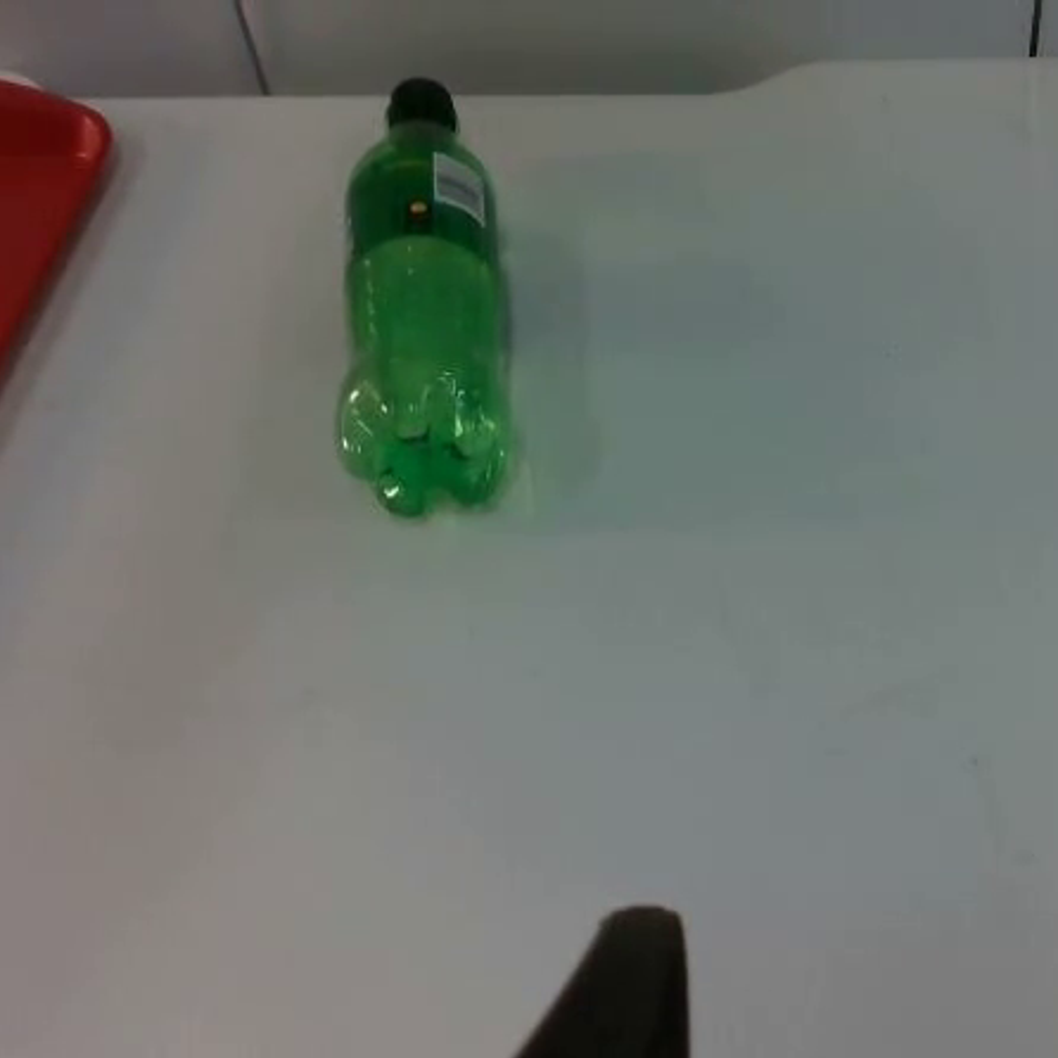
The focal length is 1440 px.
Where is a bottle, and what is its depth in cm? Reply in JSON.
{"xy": [425, 425], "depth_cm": 51.4}
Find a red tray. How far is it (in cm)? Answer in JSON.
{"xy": [51, 143], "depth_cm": 69.8}
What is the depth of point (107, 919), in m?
0.444
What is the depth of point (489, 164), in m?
0.696
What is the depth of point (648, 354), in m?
0.603
